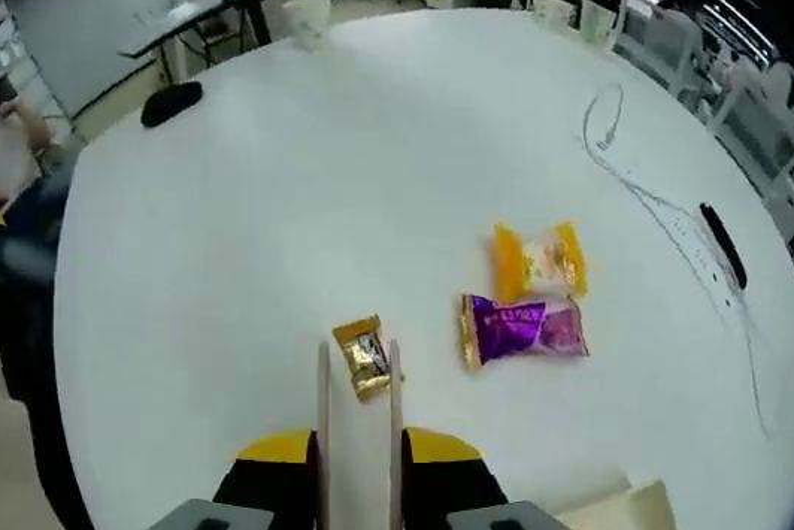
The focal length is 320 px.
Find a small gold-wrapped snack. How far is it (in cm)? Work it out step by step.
Pixel: (360, 338)
Endpoints: (354, 322), (381, 391)
Apparent span = √((381 − 354)² + (391 − 322)²) = 74 px
Actual span ≈ 4.2 cm
Depth = focal length × actual span ÷ apparent span = 320 × 4.2 ÷ 74 = 18.2 cm
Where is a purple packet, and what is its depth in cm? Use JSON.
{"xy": [526, 327], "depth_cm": 15.8}
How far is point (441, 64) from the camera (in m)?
0.330
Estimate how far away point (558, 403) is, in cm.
15.1
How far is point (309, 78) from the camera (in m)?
0.330
